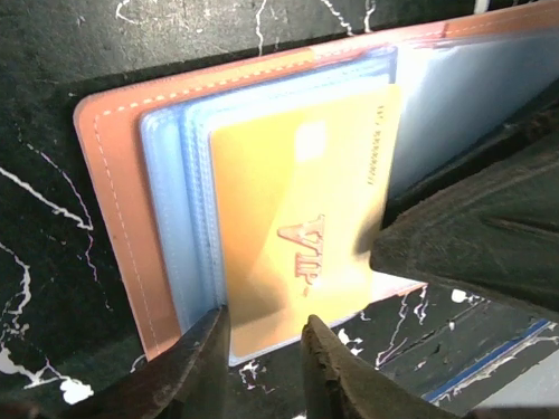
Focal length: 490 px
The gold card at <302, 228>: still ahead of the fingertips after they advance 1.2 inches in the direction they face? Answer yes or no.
No
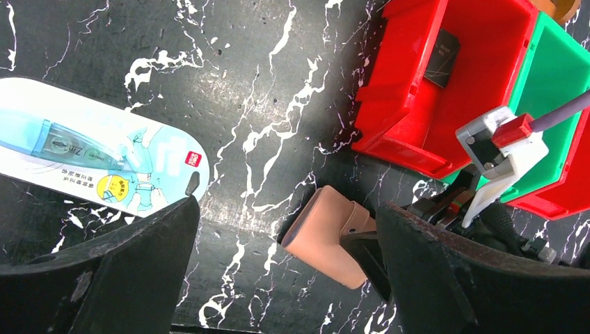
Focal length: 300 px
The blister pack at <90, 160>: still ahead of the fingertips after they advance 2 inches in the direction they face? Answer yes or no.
Yes
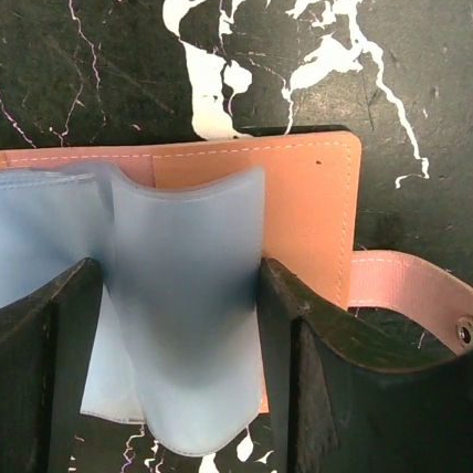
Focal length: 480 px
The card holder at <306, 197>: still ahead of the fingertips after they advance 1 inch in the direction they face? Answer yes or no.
No
